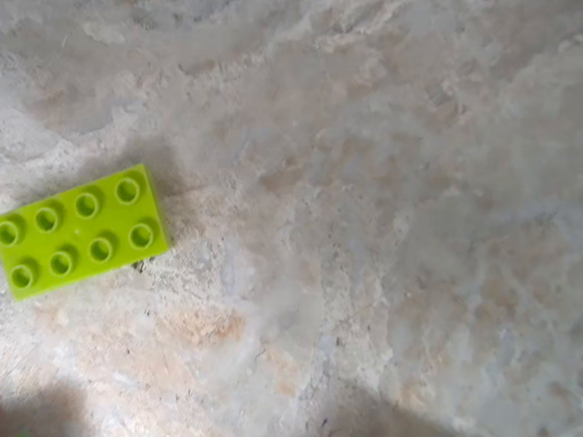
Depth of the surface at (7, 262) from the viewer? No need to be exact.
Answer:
5 in
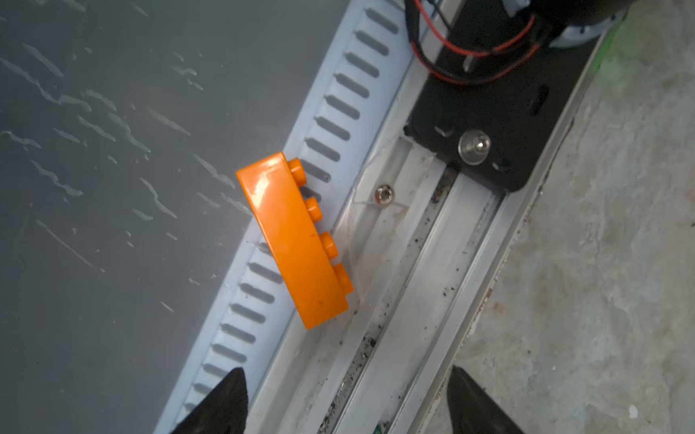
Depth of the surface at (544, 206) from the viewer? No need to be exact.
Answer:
6 in
